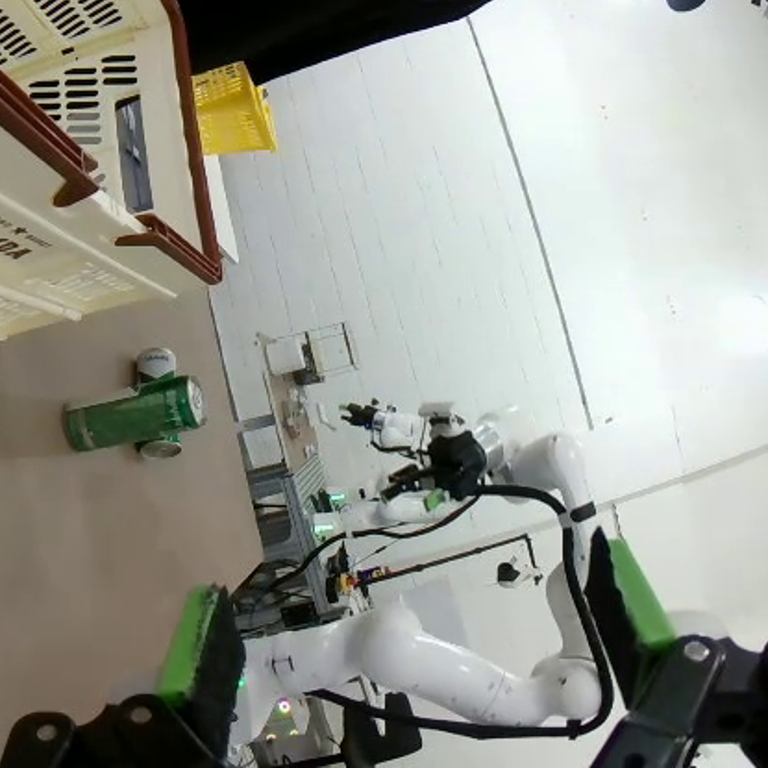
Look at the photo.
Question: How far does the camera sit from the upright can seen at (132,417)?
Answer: Looks like 22.8 inches.

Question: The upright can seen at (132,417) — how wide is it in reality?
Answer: The upright can seen at (132,417): about 1.8 inches.

